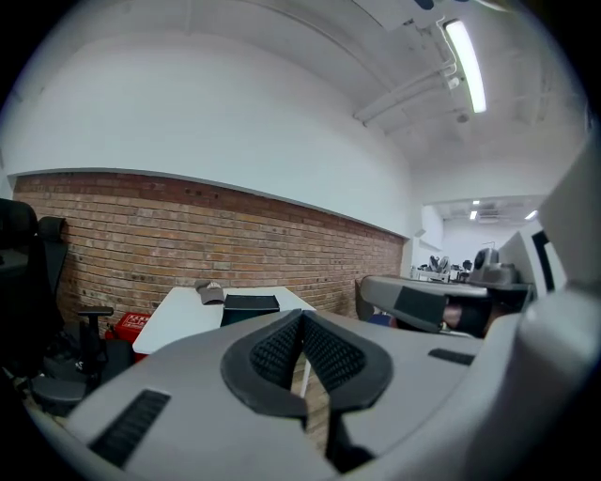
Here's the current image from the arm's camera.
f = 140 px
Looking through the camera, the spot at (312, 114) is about 43.0 inches away.
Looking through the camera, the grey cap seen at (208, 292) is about 26.1 inches away.
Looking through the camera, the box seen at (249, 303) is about 23.4 inches away.
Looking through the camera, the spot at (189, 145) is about 24.7 inches away.
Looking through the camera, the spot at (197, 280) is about 31.7 inches away.
